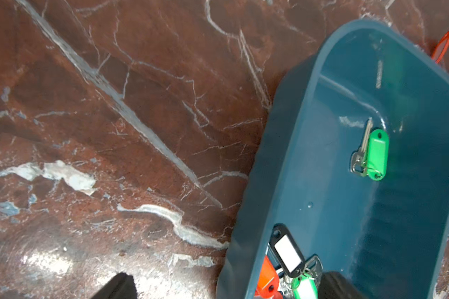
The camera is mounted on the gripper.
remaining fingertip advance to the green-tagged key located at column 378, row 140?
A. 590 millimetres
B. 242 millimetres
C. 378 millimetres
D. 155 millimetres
D.

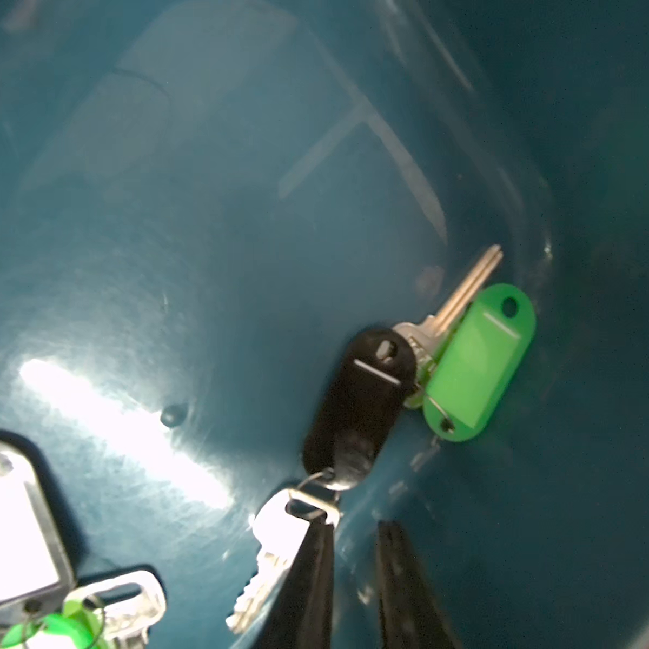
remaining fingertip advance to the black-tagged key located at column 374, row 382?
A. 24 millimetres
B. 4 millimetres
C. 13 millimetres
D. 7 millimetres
A.

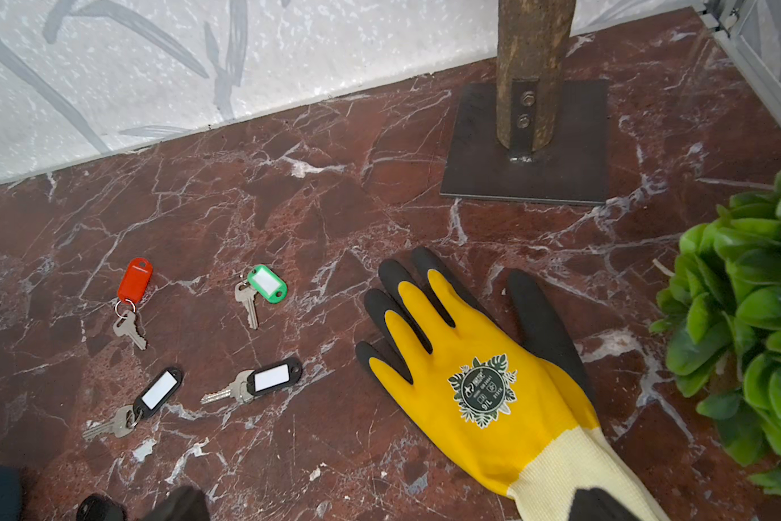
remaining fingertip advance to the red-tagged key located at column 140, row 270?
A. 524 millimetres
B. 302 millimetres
B.

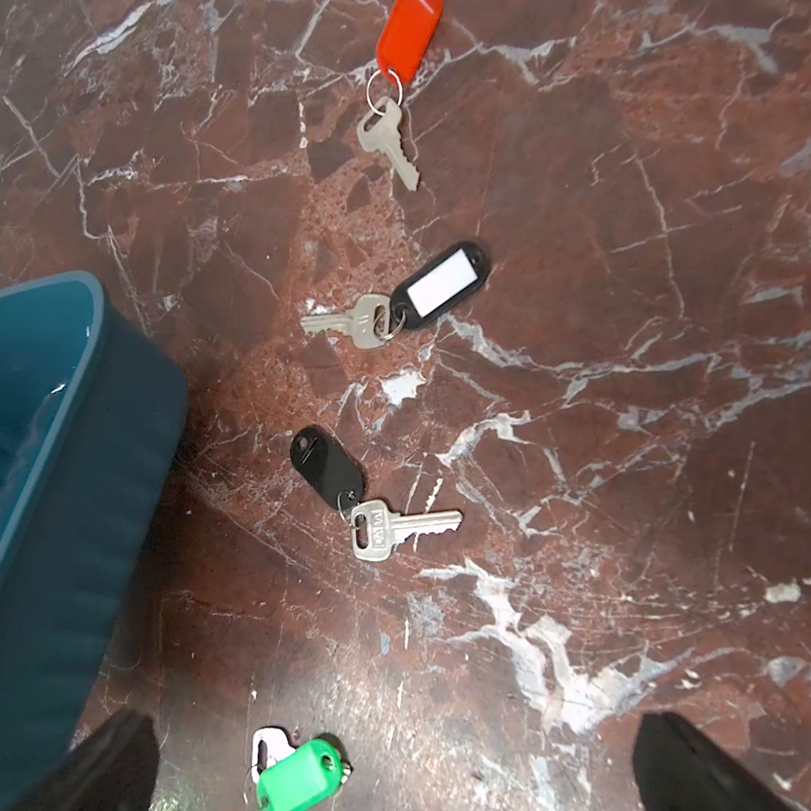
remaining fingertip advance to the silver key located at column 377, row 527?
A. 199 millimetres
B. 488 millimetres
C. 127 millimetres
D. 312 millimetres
C.

